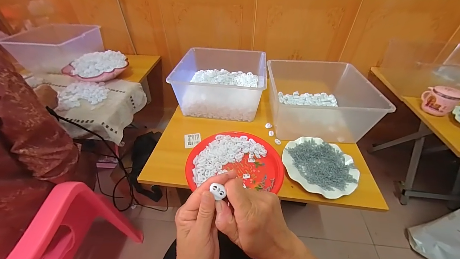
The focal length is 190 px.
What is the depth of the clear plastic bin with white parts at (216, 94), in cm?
70.6
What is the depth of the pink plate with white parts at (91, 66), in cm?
85.8
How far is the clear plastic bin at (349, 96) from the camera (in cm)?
63.4
